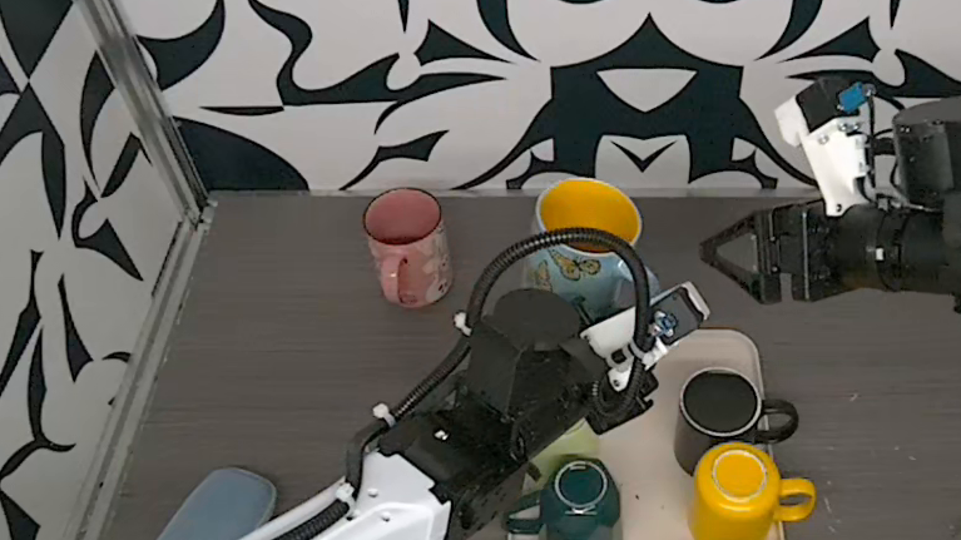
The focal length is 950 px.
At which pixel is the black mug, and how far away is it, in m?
(719, 407), 0.924 m
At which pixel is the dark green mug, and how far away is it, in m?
(579, 505), 0.836 m
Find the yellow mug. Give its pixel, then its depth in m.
(742, 499), 0.859 m
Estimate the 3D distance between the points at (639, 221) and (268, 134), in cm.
64.9
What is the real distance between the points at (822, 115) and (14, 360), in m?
0.80
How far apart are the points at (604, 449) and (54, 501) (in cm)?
58.2
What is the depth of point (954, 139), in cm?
54.7
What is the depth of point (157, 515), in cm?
93.2
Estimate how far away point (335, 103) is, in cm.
117.6
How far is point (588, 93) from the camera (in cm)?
116.2
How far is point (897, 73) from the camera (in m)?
1.15
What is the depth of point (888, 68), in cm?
114.2
